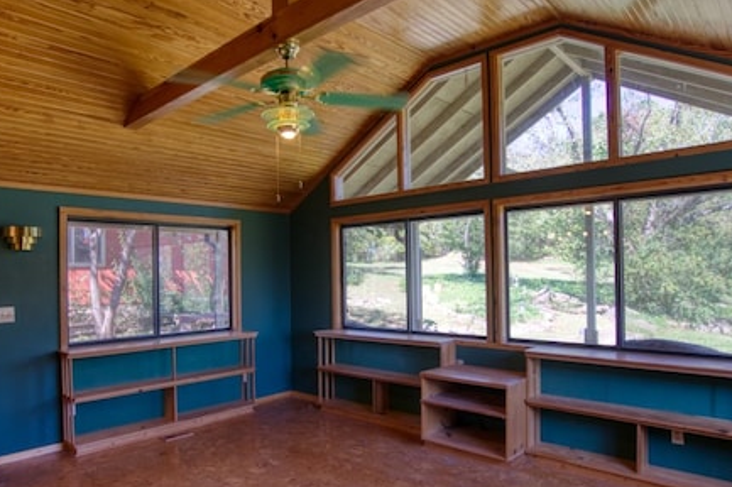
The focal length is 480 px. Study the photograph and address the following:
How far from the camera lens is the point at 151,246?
16.5ft

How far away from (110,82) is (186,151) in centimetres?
114

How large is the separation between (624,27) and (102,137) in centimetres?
424

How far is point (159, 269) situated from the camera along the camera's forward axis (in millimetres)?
5092

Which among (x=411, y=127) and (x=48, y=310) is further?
(x=411, y=127)

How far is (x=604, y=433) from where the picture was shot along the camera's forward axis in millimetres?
3984

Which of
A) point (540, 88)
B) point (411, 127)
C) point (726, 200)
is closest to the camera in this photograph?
point (726, 200)

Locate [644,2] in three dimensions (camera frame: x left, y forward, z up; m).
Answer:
(-1.78, 3.39, 1.55)

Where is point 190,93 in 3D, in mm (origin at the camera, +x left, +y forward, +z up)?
(1165, 3136, 975)

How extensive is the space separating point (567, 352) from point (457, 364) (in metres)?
1.10

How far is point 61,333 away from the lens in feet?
13.9

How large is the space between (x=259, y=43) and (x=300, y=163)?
120 inches

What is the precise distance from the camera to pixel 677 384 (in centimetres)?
369

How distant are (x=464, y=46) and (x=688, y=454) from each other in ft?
12.6

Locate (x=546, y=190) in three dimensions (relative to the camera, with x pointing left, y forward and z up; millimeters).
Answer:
(-1547, 4369, 447)

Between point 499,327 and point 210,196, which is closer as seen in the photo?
point 499,327

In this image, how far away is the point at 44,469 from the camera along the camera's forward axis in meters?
3.69

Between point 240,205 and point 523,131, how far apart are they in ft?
10.6

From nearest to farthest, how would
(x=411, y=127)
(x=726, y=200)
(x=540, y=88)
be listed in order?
(x=726, y=200), (x=540, y=88), (x=411, y=127)

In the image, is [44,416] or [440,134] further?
[440,134]

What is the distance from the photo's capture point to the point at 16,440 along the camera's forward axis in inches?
152

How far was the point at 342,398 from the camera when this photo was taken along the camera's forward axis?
18.8 feet

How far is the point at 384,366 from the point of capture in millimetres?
5386
